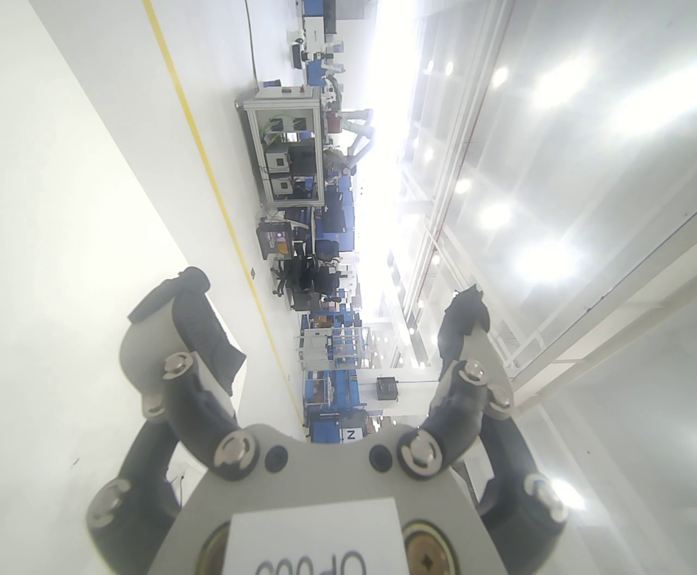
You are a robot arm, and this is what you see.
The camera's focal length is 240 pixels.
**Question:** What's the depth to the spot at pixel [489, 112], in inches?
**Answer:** approximately 184.0 inches

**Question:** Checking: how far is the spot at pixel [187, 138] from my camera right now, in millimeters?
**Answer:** approximately 1786 millimeters

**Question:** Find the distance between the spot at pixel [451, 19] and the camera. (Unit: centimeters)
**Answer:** approximately 463.5 centimeters

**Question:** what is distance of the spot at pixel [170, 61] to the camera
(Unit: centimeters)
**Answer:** approximately 161.5 centimeters

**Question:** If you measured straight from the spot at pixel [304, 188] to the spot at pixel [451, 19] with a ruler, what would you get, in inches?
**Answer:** approximately 183.5 inches

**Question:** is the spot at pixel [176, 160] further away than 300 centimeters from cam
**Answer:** no

